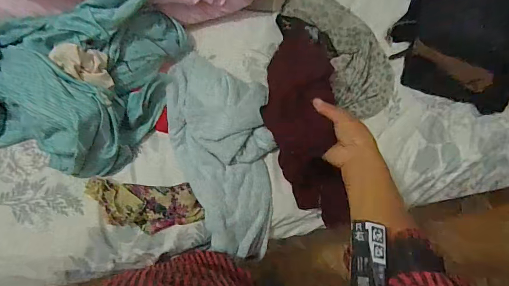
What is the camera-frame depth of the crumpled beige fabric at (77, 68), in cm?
63.4
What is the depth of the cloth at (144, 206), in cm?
69.9
